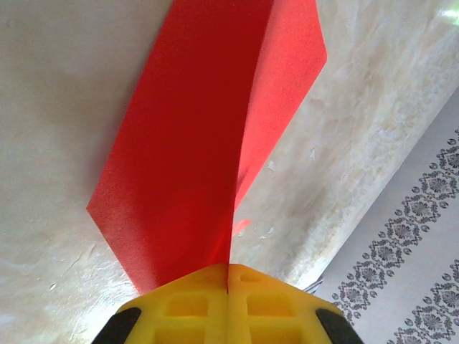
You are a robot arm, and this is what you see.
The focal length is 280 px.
> Quick one: lateral offset from the jaws to the layered red paper located at (x=233, y=66)?
0.2 cm right
> Approach-axis distance from fingertips to the layered red paper located at (x=233, y=66), please.
4.0 cm
> What vertical correction in the tool frame aligns the tool tip with the layered red paper located at (x=233, y=66)?
6.2 cm up
